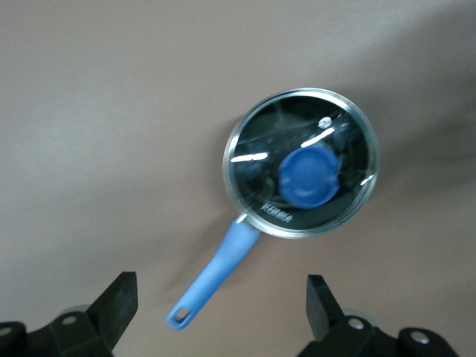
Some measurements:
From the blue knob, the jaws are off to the left as seen in the photo.
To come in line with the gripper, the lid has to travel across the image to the left.
